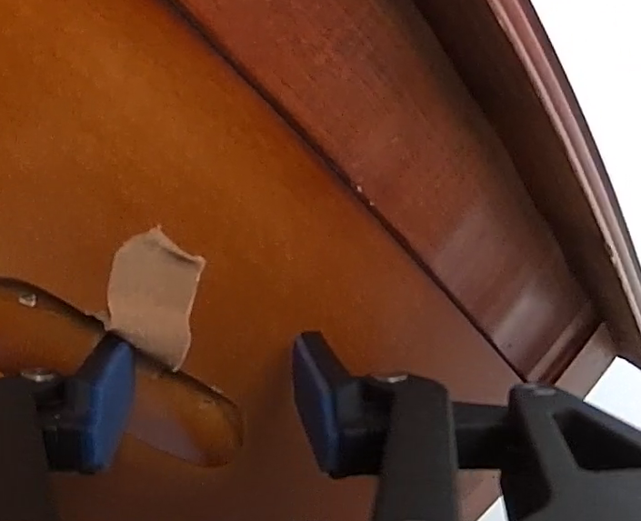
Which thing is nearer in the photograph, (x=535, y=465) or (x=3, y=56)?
(x=535, y=465)

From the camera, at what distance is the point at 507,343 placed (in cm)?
25.8

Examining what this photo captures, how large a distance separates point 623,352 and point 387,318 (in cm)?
17.8

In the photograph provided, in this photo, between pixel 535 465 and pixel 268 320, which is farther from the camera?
pixel 268 320

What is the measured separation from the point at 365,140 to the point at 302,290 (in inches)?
1.68

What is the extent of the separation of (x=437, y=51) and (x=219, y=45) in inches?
2.49

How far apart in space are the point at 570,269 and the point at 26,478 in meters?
0.232

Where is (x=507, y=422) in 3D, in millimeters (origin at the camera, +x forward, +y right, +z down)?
(105, 31, 26)

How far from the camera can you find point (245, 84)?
0.145m

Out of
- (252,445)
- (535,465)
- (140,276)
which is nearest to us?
(535,465)

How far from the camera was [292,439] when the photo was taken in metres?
0.205

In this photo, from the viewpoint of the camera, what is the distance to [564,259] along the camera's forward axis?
254 mm

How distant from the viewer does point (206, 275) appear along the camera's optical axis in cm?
16.0

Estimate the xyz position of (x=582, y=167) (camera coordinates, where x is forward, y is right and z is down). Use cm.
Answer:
(19.7, 8.1, -2.6)

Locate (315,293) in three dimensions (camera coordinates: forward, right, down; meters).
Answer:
(0.183, -0.001, 0.009)

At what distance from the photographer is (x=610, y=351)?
314 mm

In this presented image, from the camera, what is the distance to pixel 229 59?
0.144m

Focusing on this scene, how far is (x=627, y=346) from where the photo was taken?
30.3cm

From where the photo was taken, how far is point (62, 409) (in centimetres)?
10.1

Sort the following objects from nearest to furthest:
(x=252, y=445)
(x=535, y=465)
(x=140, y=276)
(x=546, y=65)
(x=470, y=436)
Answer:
(x=535, y=465), (x=470, y=436), (x=140, y=276), (x=546, y=65), (x=252, y=445)

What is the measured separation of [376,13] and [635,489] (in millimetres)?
125

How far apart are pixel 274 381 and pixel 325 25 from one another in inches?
3.83

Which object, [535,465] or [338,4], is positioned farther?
[338,4]
